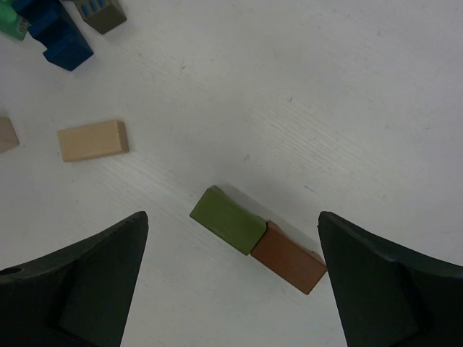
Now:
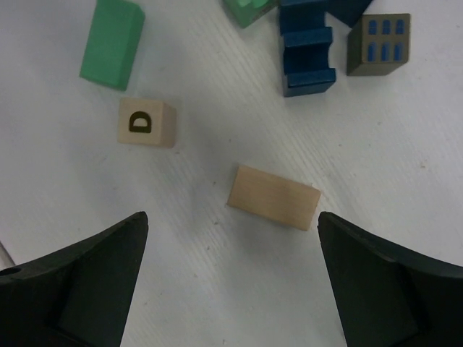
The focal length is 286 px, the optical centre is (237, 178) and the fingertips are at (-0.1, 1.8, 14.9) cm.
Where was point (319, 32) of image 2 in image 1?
[49, 14]
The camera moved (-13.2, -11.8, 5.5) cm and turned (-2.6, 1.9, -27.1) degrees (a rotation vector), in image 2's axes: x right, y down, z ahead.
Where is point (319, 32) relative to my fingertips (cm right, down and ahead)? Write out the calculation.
Match in image 1: (49, 14)
Lens distortion: small
Without the rotation = (49, 14) rotated by (2.6, -1.9, 27.1) degrees = (133, -81)
Shift in x = 133 - 319 = -186 px
Pixels from centre = 133 - 237 = -104 px
Depth = (focal length × move right - pixels from centre × move ahead) / shift = (286 × (-13.2) - (-104) × 5.5) / (-186) = (-3775.2 - (-572)) / (-186) = -3203.2 / (-186) = 17.2 cm
Right of the camera = (x - centre x) × depth / focal length = (319 - 237) × 17.2 / 286 = 4.9 cm
Down from the camera = (y - centre y) × depth / focal length = (32 - 178) × 17.2 / 286 = -8.8 cm
Offset = (right, down, depth) - fingertips = (4.9, -8.8, 17.2) - (-0.1, 1.8, 14.9) = (5.0, -10.6, 2.3) cm
Between the fingers? no
